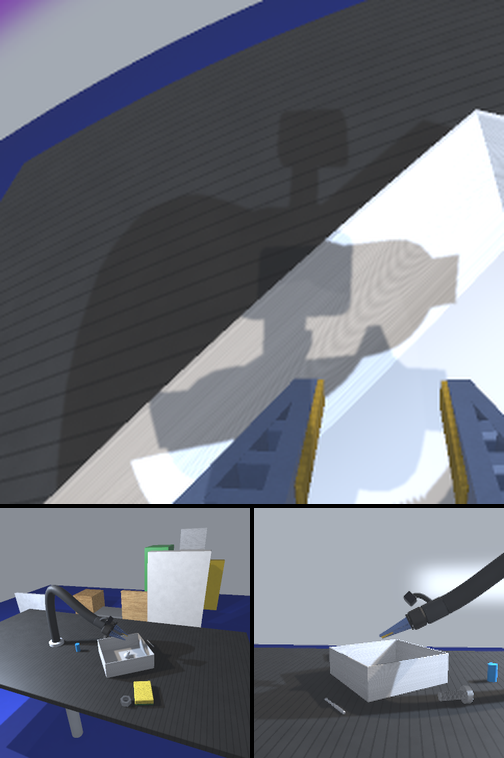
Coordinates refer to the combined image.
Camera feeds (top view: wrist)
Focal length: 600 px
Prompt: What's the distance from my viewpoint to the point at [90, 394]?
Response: About 14.3 inches.

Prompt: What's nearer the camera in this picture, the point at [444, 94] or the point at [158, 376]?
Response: The point at [158, 376] is nearer.

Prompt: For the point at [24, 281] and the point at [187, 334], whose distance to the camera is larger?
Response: The point at [24, 281], by depth.

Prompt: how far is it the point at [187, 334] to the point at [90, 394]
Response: Roughly 3.0 inches in a straight line.

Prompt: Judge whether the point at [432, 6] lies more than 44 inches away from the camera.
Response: No

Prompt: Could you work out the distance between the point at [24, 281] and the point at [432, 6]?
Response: Around 18.9 inches.

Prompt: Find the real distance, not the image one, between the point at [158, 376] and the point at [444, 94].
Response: The distance is about 11.2 inches.

